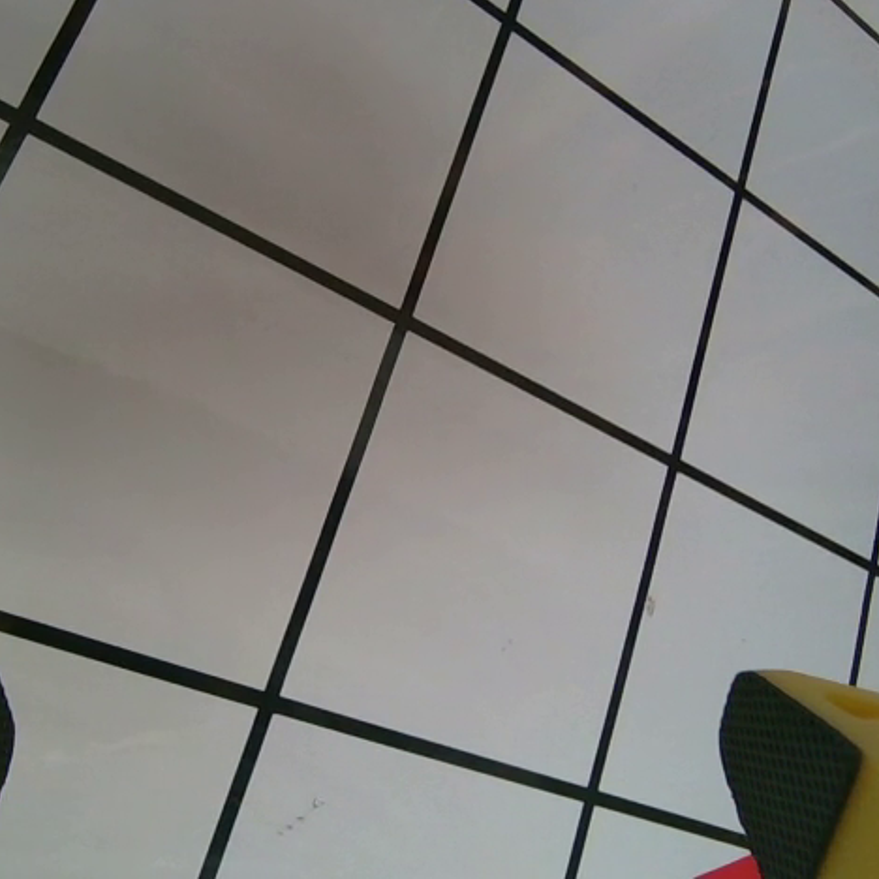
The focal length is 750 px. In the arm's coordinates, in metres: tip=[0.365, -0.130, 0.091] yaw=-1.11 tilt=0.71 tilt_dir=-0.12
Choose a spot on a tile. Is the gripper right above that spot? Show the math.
Tile: at (106, 455)
Spot straight below the gripper: (207, 622)
Error right in the picture ≈ -0.023 m
Error up in the picture ≈ 0.037 m
Picture right, in the arm's axes = (cos(yaw), sin(yaw)) = (cos(-1.11), sin(-1.11)) = (0.445, -0.896)
Picture up, in the arm's axes = (-sin(yaw), cos(yaw)) = (0.896, 0.445)
Move = error right * picture right + error up * picture up = -0.023 * (0.445, -0.896) + 0.037 * (0.896, 0.445) = (0.023, 0.037) m
Target = tip + move = (0.365, -0.130) + (0.023, 0.037) = (0.388, -0.093) m
Length of the move = sqrt(0.023^2 + 0.037^2) = 0.044 m
Lined up (within 0.02 m)? 0.044 >= 0.02, so no
